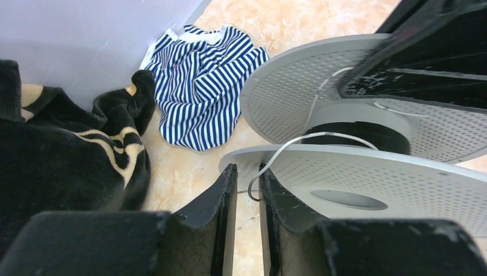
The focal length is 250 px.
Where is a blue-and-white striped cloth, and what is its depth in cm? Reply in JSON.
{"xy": [201, 62], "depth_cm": 43.8}
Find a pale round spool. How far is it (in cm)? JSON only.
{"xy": [425, 188], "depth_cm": 12.3}
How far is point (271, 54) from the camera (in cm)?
46.2
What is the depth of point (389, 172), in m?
0.122
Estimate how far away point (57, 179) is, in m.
0.273
